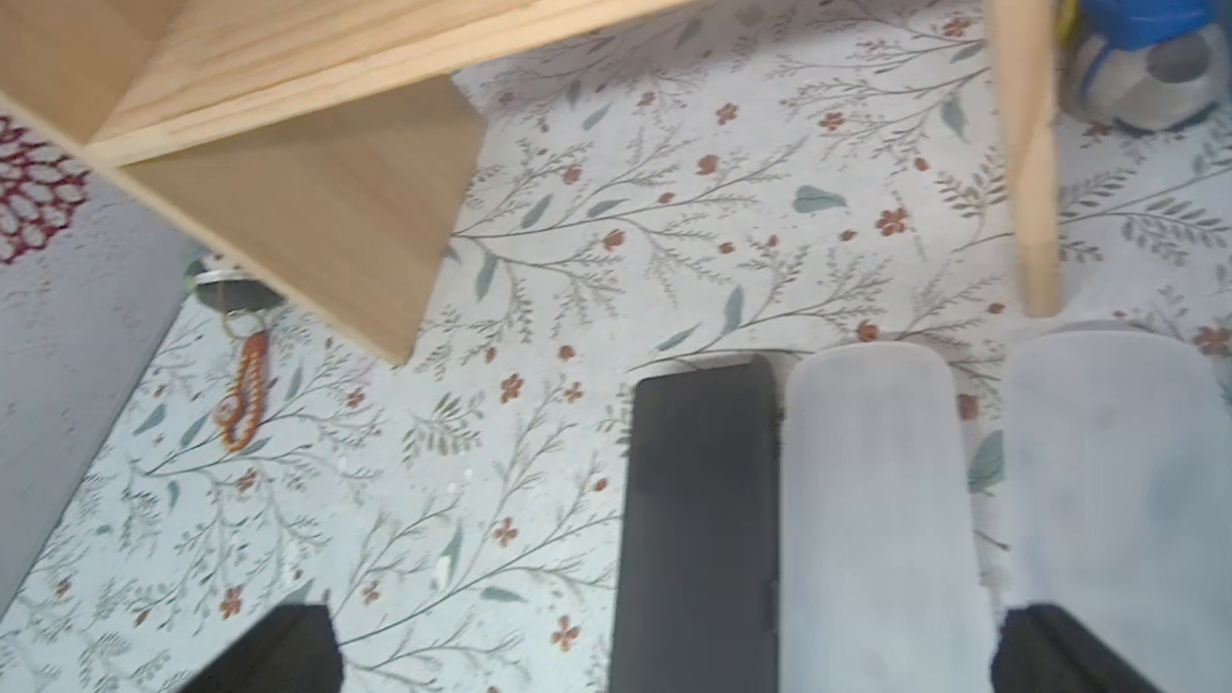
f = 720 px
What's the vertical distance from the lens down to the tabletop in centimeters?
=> 31.8
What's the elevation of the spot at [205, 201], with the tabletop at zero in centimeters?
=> 15.9
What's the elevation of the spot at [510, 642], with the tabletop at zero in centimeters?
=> 0.0
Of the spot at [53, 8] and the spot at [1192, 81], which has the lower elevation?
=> spot at [1192, 81]
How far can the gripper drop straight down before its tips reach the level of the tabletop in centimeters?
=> 22.1
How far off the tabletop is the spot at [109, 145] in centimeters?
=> 21.1
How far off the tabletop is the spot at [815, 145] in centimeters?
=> 0.0
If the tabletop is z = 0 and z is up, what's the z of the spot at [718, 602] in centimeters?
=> 1.8
